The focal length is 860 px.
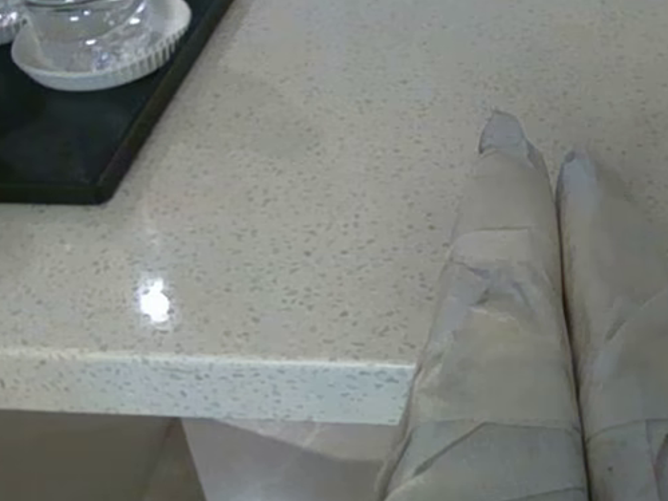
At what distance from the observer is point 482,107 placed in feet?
1.538

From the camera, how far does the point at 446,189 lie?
0.425 meters

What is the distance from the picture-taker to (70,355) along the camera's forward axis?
381 millimetres

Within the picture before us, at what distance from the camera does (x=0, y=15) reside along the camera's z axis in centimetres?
56.9
